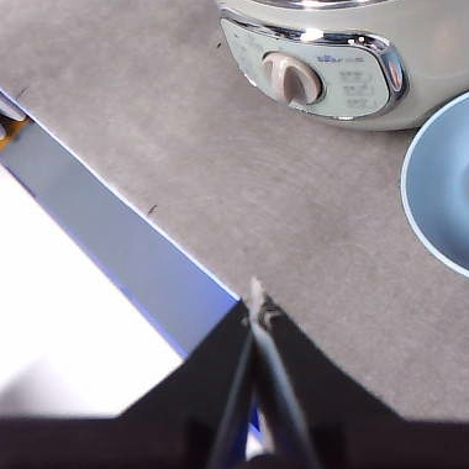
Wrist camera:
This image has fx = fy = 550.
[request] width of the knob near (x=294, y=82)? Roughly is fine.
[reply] ~0.04 m
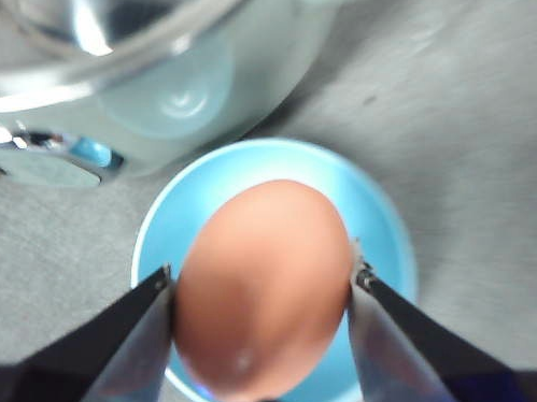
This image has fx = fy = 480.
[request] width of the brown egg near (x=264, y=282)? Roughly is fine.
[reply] ~0.04 m
